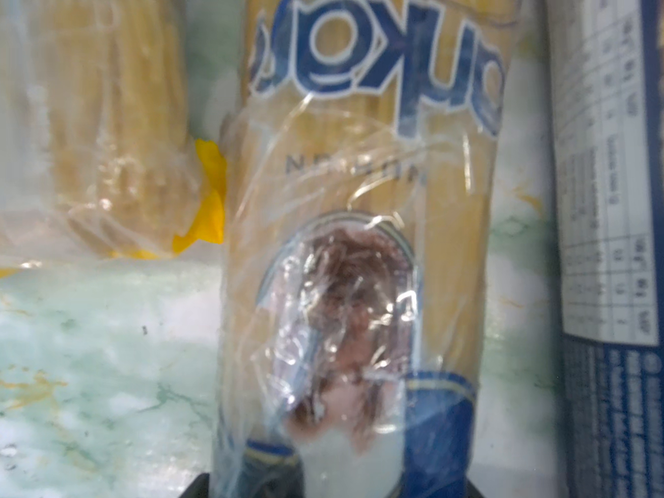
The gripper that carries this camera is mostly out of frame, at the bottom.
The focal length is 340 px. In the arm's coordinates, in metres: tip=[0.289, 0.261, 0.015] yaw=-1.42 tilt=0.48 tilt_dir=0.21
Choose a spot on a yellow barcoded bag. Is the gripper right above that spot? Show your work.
Yellow barcoded bag: pixel (9, 112)
Where the gripper would land: (323, 489)
Error right in the picture ≈ -0.056 m
Error up in the picture ≈ 0.080 m
Picture right, in the arm's axes = (cos(yaw), sin(yaw)) = (cos(-1.42), sin(-1.42)) = (0.150, -0.989)
Picture up, in the arm's axes = (-sin(yaw), cos(yaw)) = (0.989, 0.150)
Move = error right * picture right + error up * picture up = -0.056 * (0.150, -0.989) + 0.080 * (0.989, 0.150) = (0.071, 0.067) m
Target = tip + move = (0.289, 0.261) + (0.071, 0.067) = (0.360, 0.328) m
Length of the move = sqrt(0.071^2 + 0.067^2) = 0.098 m
Lined up (within 0.02 m)? 0.098 >= 0.02, so no
